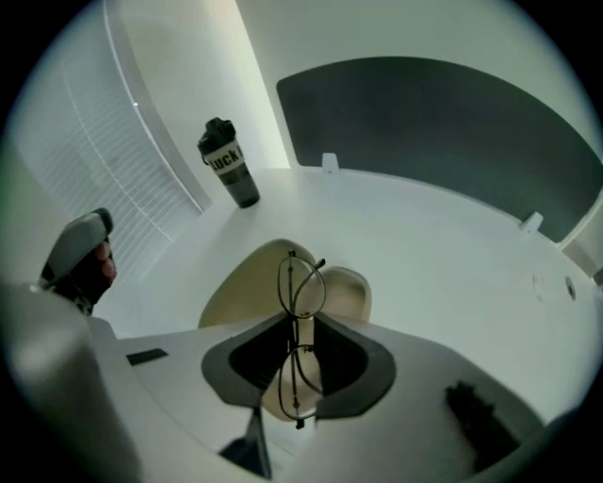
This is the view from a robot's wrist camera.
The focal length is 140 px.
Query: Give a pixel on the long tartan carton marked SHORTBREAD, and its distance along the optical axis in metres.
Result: I don't see a long tartan carton marked SHORTBREAD.
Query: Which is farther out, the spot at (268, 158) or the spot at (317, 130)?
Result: the spot at (268, 158)
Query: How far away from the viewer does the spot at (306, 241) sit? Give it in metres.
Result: The depth is 0.237 m.
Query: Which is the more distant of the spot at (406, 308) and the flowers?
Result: I don't see any flowers in this image.
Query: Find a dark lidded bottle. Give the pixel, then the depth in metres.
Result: (230, 163), 0.259 m
